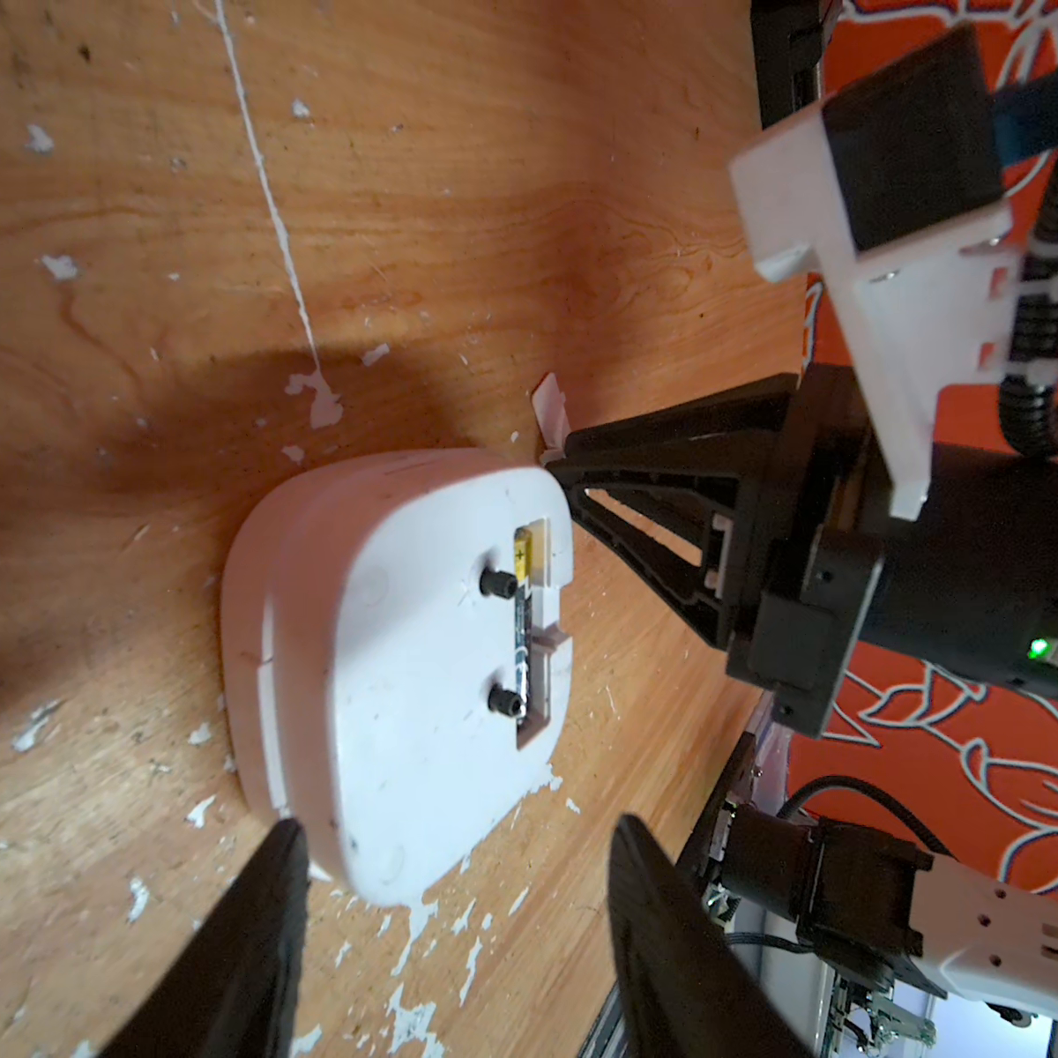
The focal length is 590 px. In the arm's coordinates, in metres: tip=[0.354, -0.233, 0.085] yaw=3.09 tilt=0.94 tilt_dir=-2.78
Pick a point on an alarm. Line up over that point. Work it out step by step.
Alarm: at (398, 660)
Spot straight below the gripper: (347, 785)
Error right in the image: about 0.013 m
Error up in the image: about 0.019 m
Image right, in the arm's axes = (cos(yaw), sin(yaw)) = (cos(3.09), sin(3.09)) = (-0.999, 0.052)
Image up, in the arm's axes = (-sin(yaw), cos(yaw)) = (-0.052, -0.999)
Move = error right * image right + error up * image up = 0.013 * (-0.999, 0.052) + 0.019 * (-0.052, -0.999) = (-0.014, -0.018) m
New position = tip + move = (0.354, -0.233) + (-0.014, -0.018) = (0.340, -0.251) m
Length of the move = sqrt((-0.014)^2 + (-0.018)^2) = 0.023 m
Already lined up (within 0.02 m)? 0.023 >= 0.02, so no
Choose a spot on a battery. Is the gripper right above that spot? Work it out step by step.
Battery: at (523, 632)
Spot straight below the gripper: (347, 785)
Error right in the image: about 0.059 m
Error up in the image: about 0.012 m
Image right, in the arm's axes = (cos(yaw), sin(yaw)) = (cos(3.09), sin(3.09)) = (-0.999, 0.052)
Image up, in the arm's axes = (-sin(yaw), cos(yaw)) = (-0.052, -0.999)
Move = error right * image right + error up * image up = 0.059 * (-0.999, 0.052) + 0.012 * (-0.052, -0.999) = (-0.060, -0.009) m
New position = tip + move = (0.354, -0.233) + (-0.060, -0.009) = (0.294, -0.242) m
Length of the move = sqrt((-0.060)^2 + (-0.009)^2) = 0.061 m
Lined up (within 0.02 m)? 0.061 >= 0.02, so no
